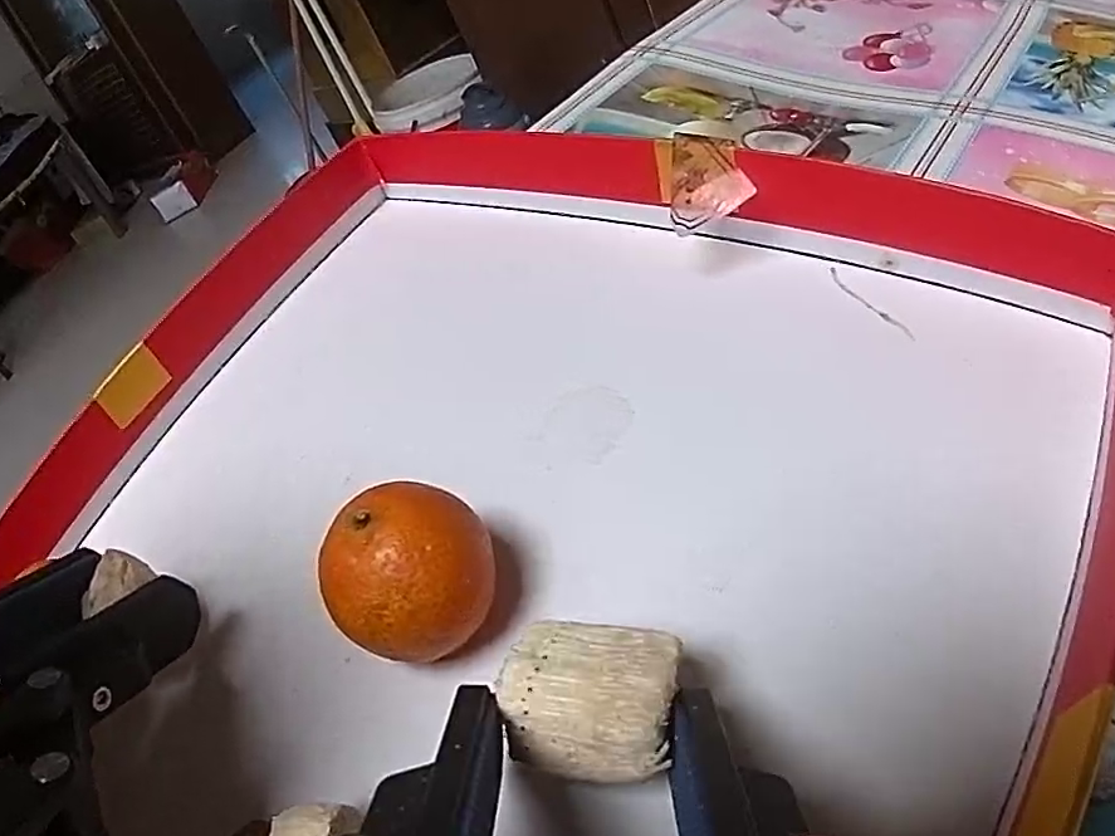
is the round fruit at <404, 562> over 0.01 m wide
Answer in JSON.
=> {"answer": true}
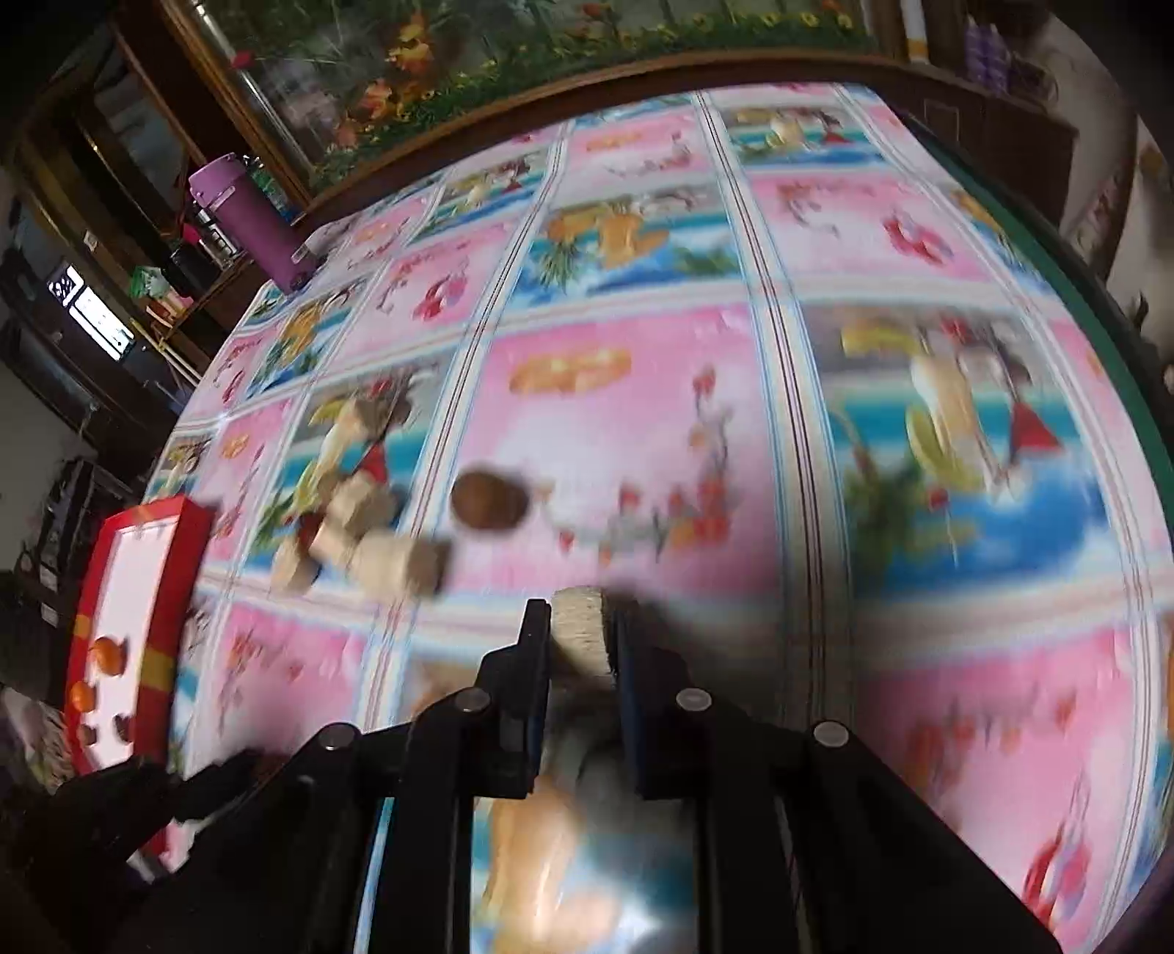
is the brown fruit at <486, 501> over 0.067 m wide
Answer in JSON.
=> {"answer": false}
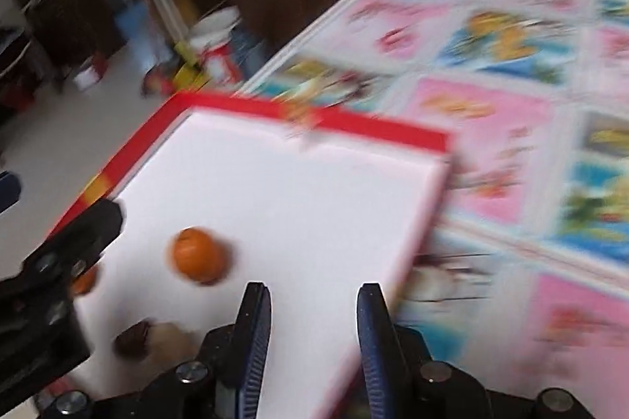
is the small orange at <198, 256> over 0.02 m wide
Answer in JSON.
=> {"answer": true}
